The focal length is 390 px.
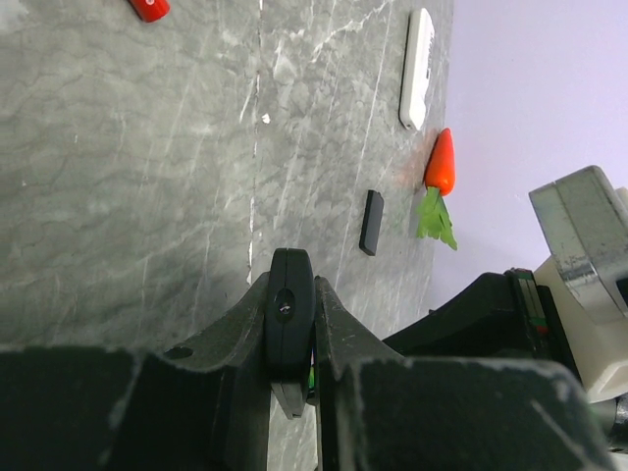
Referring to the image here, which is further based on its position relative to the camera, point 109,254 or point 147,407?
point 109,254

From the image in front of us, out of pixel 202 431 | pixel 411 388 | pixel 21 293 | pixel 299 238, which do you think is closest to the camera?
pixel 411 388

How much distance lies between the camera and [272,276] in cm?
11.0

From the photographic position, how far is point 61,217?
0.371ft

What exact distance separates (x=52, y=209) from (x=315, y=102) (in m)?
0.178

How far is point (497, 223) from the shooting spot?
71.6cm

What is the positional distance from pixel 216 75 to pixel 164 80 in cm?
3.0

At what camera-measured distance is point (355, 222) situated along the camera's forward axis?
1.104ft

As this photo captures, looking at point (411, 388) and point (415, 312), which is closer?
point (411, 388)

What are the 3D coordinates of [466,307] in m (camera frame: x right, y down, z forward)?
(0.071, 0.032, 0.176)

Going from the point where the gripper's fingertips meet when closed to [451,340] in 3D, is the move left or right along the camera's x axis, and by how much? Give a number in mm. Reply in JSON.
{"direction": "right", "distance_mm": 71}

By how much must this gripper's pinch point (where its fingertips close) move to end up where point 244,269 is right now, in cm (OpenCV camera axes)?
(-2.9, -0.2, 4.9)

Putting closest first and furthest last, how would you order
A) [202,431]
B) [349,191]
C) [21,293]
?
1. [202,431]
2. [21,293]
3. [349,191]

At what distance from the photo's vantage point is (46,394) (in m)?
0.032

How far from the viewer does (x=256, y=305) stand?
0.108 m

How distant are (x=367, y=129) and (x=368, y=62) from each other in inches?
2.20

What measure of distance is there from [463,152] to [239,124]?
0.647m

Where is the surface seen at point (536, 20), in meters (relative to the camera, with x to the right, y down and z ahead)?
(0.393, -0.383, 0.667)

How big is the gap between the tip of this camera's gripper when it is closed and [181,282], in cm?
5.0

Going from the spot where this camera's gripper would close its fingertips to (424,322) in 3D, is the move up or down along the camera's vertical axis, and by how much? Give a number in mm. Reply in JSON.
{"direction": "down", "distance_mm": 25}

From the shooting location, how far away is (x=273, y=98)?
0.207 m

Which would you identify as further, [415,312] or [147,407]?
[415,312]

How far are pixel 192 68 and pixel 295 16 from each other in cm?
9.7

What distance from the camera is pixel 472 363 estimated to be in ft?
0.112

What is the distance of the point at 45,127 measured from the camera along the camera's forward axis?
0.107 metres

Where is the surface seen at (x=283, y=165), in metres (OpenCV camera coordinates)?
(-0.017, -0.042, 0.221)

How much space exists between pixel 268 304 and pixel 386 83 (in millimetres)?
334
